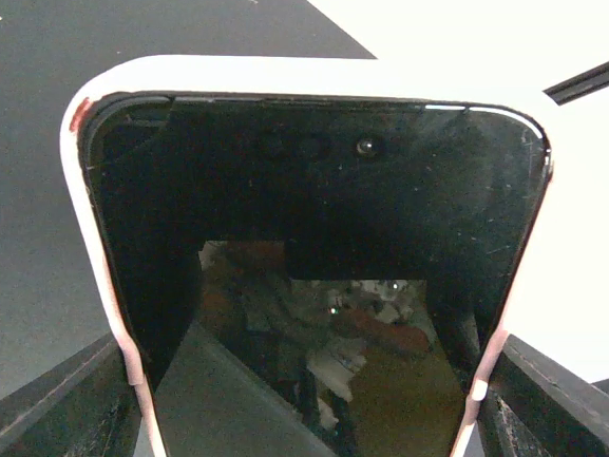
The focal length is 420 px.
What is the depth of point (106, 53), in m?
0.354
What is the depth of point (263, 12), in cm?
51.8
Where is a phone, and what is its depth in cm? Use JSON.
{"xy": [385, 187], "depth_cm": 7.5}
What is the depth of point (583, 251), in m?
0.633
